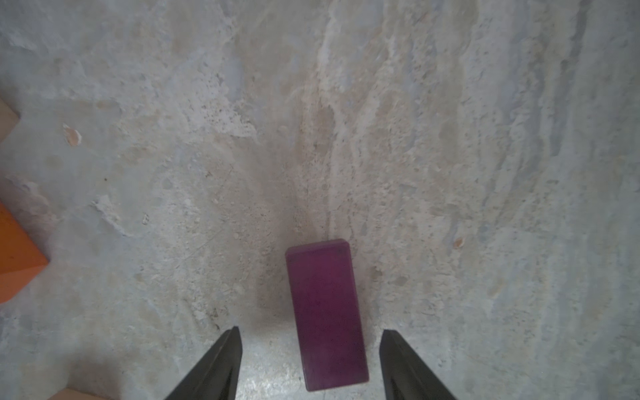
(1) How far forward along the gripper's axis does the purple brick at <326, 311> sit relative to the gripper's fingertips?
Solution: 0.6 centimeters
